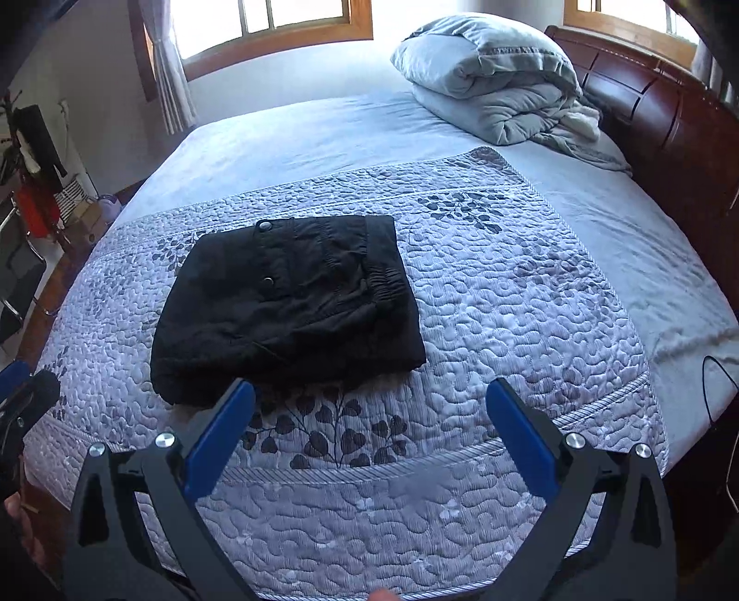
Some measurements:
estimated depth of the spot at x=397, y=496	9.6 in
Euclidean the spot at x=268, y=82–the spot at x=397, y=496	83.7 in
3D distance between the spot at x=382, y=145 and the spot at x=461, y=433	30.8 in
the spot at x=382, y=145 depth (from camera)	29.7 in
the spot at x=587, y=355 depth estimate	11.8 in
the spot at x=366, y=547 camera range	8.2 in
the spot at x=257, y=149 distance from viewpoint	32.8 in
closer one (the spot at x=268, y=82, the spot at x=461, y=433)	the spot at x=461, y=433
